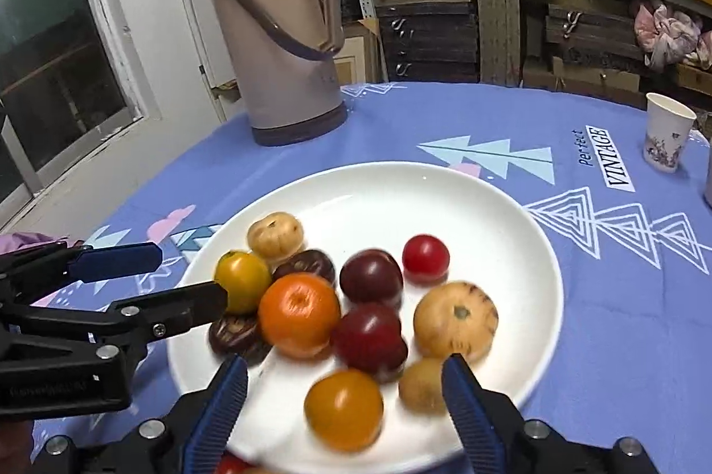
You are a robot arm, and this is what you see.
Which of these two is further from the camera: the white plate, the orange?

The white plate.

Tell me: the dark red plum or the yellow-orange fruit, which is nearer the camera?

The dark red plum.

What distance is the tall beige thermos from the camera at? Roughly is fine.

37 centimeters.

